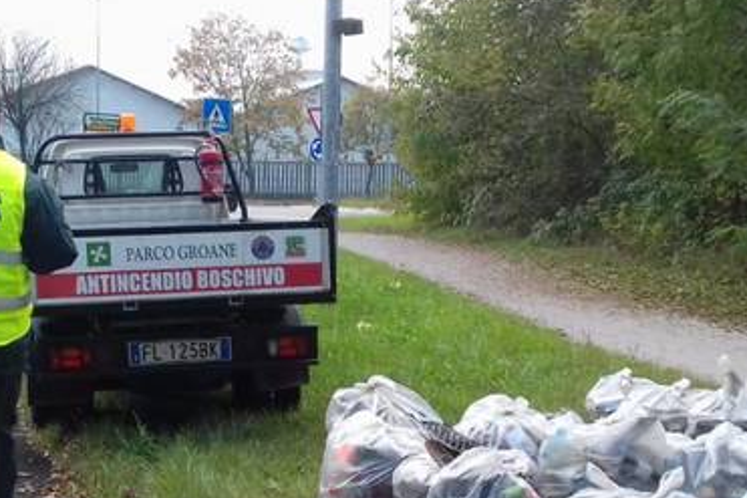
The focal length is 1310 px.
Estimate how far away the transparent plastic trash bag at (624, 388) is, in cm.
652.7
